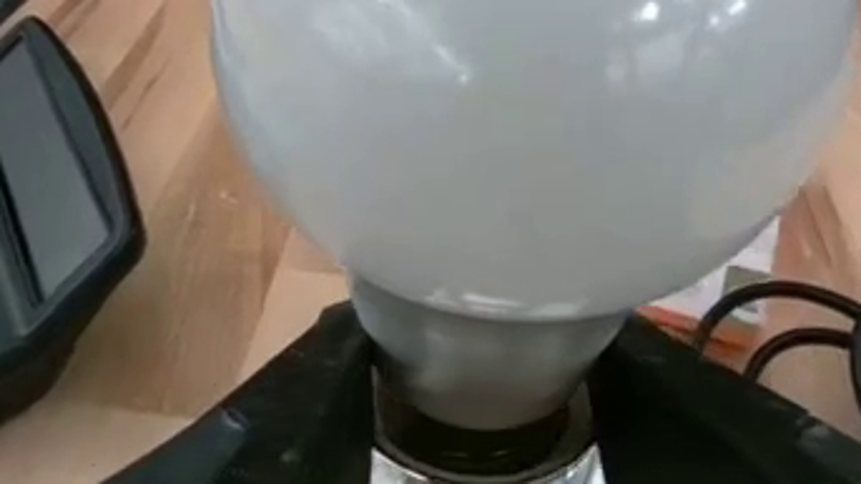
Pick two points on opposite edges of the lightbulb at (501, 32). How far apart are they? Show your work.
True size ≈ 5.2 cm
Edges: (214, 32), (854, 32)
Apparent size = 854 - 214 = 640 px
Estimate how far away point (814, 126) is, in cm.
6.4
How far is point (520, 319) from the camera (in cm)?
6.9
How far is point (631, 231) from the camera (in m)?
0.062
